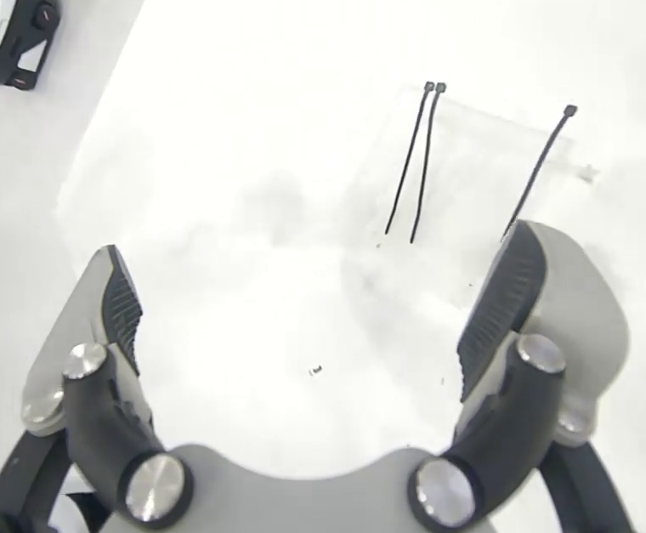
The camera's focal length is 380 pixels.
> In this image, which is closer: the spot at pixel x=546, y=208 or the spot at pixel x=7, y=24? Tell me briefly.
Going with the spot at pixel x=546, y=208.
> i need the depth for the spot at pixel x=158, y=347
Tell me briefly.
0.384 m.
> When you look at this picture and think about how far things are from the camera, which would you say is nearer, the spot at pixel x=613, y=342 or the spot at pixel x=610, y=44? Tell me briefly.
The spot at pixel x=613, y=342.
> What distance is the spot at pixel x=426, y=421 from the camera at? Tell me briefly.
Estimated at 0.243 m.
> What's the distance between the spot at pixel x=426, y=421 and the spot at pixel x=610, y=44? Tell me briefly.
~0.231 m
